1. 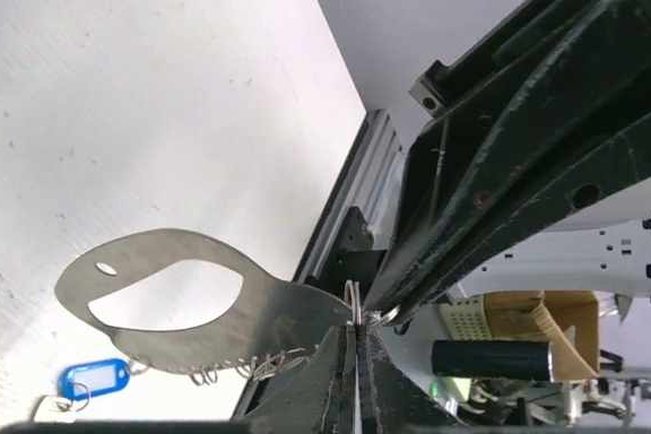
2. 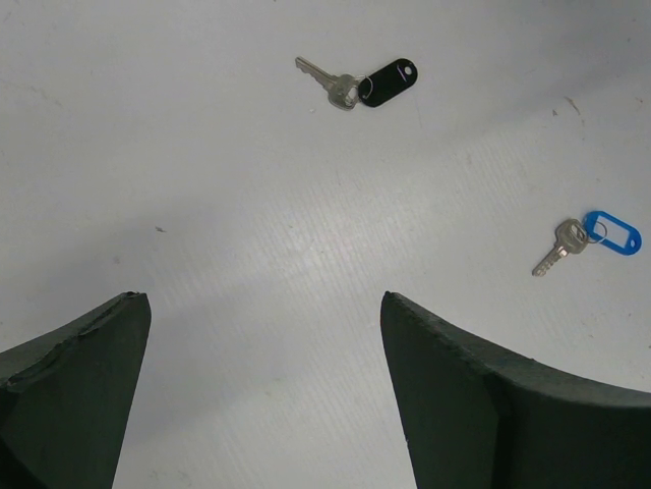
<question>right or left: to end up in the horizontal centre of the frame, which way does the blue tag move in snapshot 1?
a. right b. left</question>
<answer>a. right</answer>
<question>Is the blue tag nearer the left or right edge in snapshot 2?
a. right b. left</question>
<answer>a. right</answer>
